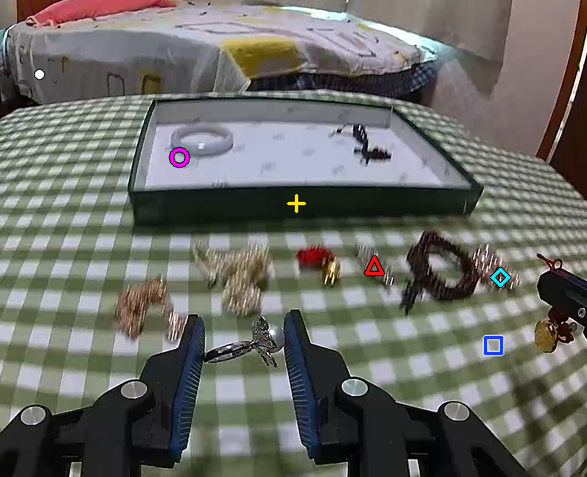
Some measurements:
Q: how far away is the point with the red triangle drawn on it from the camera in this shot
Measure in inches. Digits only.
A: 10
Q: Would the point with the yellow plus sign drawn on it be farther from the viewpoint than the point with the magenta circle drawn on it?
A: nope
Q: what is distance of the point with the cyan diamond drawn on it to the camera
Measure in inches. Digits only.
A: 10
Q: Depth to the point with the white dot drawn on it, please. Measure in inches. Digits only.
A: 43
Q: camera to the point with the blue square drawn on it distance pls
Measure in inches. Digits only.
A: 8
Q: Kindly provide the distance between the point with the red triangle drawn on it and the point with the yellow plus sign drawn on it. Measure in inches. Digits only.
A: 3
